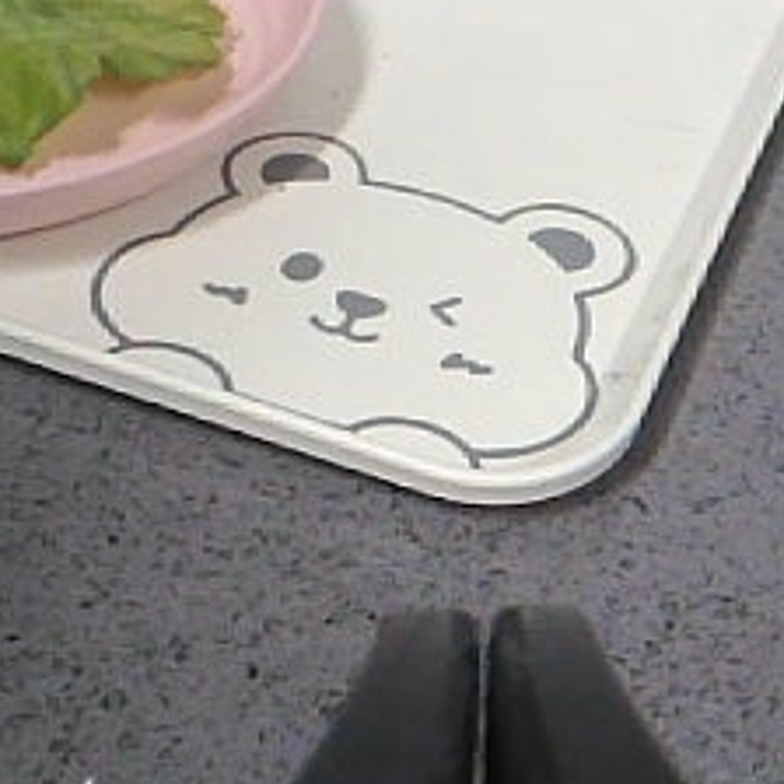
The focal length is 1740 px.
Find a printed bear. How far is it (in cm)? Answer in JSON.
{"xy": [407, 316], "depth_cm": 39.5}
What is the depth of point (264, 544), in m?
0.339
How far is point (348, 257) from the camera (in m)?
0.409
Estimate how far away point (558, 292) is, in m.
0.408
